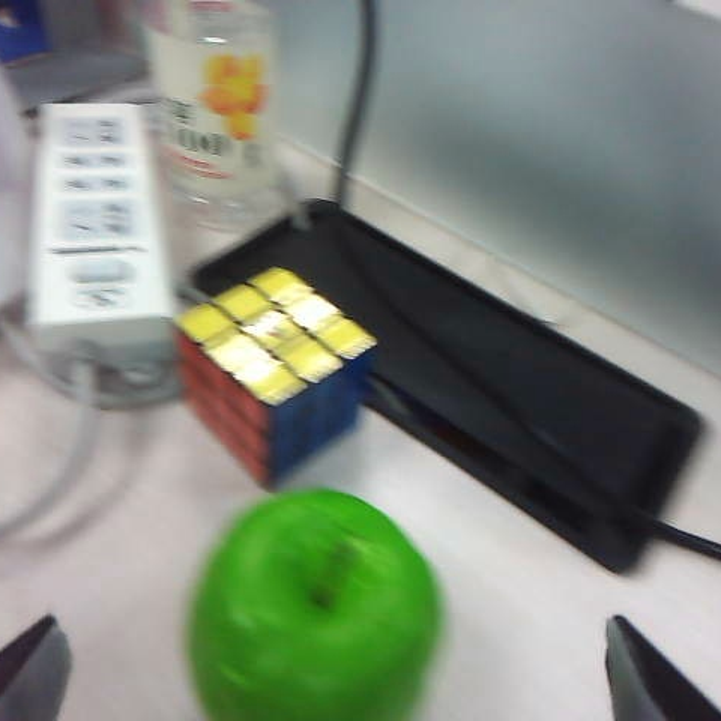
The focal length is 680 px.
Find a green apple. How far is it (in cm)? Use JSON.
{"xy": [316, 609], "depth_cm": 19.3}
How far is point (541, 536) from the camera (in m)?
0.29
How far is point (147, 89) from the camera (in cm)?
49.4
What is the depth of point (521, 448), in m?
0.32
